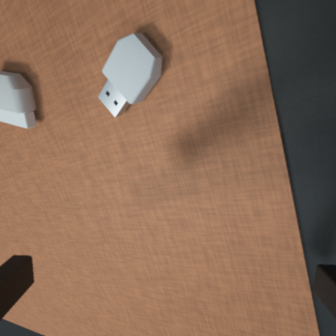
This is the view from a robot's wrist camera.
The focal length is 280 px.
Is the arm lined up on the plug located at column 129, row 72, give or take 0.035 m? Reply YES or NO.
Answer:
NO
How deep is the plug located at column 129, row 72 relative to the fingertips, in the gripper's pointing direction? [metres] A rough figure will do. Just the number.
Answer:
0.02
